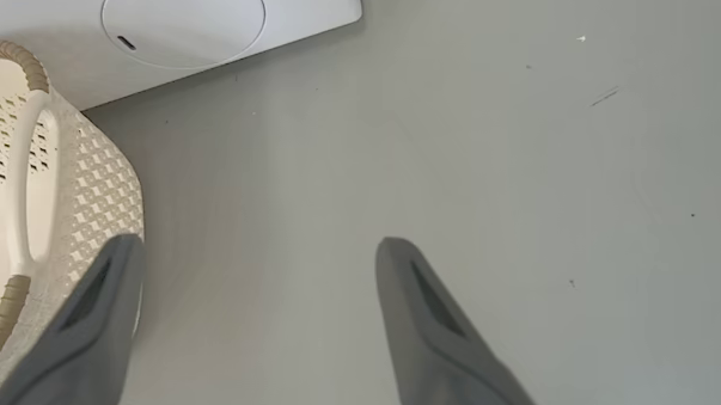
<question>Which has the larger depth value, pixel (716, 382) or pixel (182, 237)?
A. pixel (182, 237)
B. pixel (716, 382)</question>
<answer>A. pixel (182, 237)</answer>
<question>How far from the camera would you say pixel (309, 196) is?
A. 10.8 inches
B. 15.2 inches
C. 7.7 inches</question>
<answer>B. 15.2 inches</answer>
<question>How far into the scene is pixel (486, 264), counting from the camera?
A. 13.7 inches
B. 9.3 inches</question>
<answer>A. 13.7 inches</answer>
